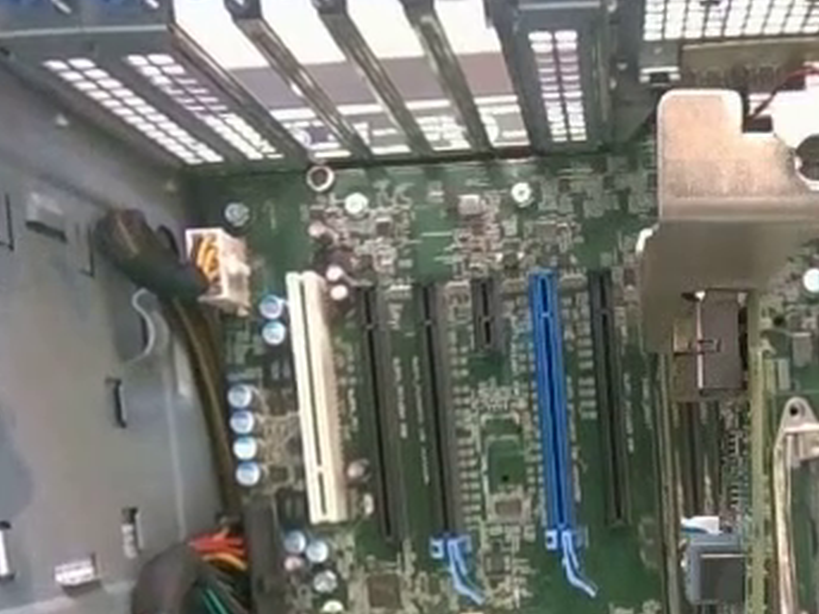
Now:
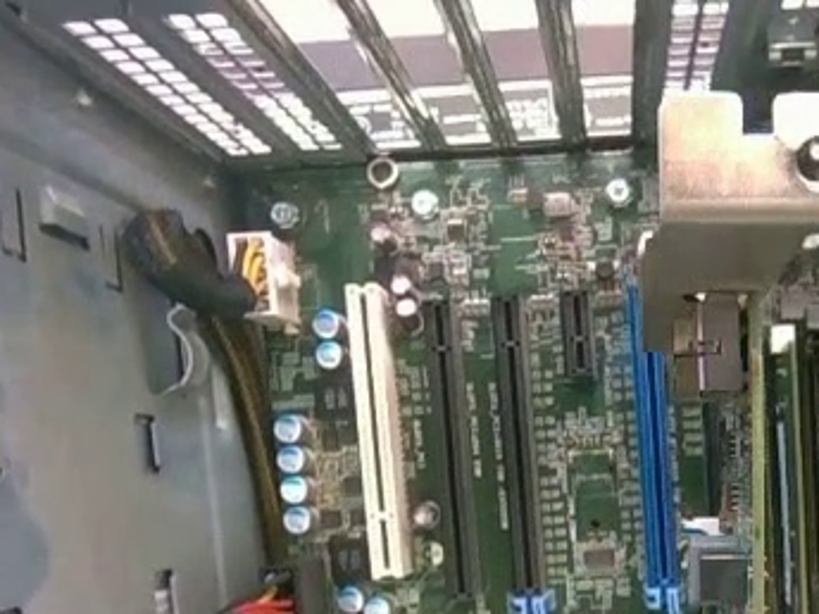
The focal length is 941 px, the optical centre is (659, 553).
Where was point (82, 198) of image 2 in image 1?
[60, 200]
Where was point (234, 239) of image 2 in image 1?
[191, 234]
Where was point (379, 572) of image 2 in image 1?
[317, 517]
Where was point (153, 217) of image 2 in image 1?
[119, 216]
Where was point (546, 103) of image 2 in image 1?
[452, 119]
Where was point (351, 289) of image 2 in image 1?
[291, 277]
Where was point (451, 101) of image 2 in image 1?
[369, 118]
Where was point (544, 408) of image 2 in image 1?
[460, 378]
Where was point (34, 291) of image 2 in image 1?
[20, 274]
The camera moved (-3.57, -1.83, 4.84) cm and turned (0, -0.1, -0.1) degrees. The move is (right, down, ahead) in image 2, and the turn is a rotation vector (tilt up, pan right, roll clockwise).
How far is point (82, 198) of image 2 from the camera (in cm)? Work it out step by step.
Same point in image 1: (60, 200)
Lens distortion: too large to triangulate
Depth ~ 20.5 cm
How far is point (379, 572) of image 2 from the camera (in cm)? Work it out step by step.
Same point in image 1: (317, 517)
Lens distortion: small
Without the rotation = (317, 517) rotated by (0, 0.1, 0.1) degrees = (319, 516)
Shift in x = 319 - 379 = -60 px
Pixels from centre = 319 - 659 = -340 px
Depth = (focal length * move right - pixels from centre * move ahead) / shift = (941 * (-3.57) - (-340) * 4.84) / (-60) = (-3359.37 - (-1645.6)) / (-60) = -1713.77 / (-60) = 28.6 cm
